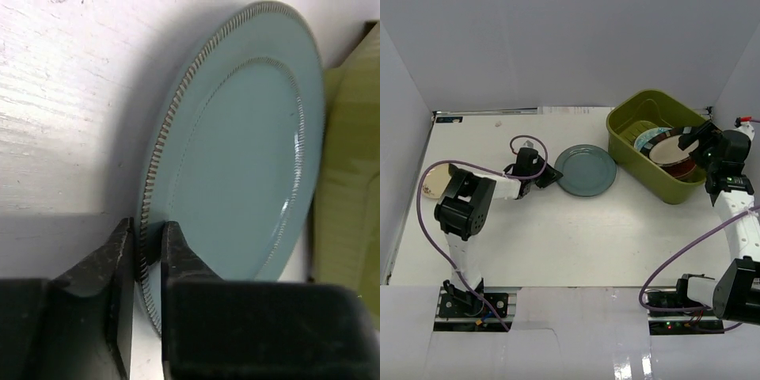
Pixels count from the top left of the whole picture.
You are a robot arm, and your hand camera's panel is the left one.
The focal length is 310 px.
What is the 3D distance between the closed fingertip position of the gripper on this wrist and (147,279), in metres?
0.024

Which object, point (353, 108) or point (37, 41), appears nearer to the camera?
point (37, 41)

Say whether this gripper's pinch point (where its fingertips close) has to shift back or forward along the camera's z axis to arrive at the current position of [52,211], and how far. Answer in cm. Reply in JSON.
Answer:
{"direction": "back", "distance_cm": 3.1}

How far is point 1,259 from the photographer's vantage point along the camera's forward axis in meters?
0.105

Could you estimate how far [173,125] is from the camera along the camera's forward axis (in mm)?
136

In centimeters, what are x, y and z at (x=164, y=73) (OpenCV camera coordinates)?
(-1.2, -5.4, 14.5)

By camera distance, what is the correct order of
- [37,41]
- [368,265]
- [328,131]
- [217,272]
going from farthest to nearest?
[368,265] → [328,131] → [217,272] → [37,41]

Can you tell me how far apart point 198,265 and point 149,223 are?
0.053m

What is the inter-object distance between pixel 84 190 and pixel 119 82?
47 millimetres

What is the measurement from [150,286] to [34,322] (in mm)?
116

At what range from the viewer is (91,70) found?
0.379 ft

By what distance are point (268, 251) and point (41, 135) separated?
8.68 inches

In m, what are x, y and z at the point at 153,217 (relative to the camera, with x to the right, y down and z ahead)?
(-0.016, 0.012, 0.140)

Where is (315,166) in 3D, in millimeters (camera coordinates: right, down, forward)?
(112, -21, 289)

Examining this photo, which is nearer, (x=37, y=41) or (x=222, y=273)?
(x=37, y=41)

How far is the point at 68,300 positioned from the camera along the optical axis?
1.63 inches

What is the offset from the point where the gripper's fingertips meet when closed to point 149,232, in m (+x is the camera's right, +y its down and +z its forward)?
(0.000, 0.001, -0.009)

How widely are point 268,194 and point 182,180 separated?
0.110 m

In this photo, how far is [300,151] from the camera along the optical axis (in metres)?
0.267

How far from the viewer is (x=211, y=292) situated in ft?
0.109

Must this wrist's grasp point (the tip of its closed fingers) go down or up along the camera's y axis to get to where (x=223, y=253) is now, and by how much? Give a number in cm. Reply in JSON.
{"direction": "down", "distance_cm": 2.6}

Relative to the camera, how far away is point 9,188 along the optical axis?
0.102 meters

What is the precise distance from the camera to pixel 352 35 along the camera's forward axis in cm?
33.4

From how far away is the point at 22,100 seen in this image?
9.9cm

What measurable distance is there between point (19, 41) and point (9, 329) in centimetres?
9.5

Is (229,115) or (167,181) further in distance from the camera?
(229,115)

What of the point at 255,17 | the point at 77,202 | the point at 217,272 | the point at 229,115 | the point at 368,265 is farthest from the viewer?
the point at 368,265
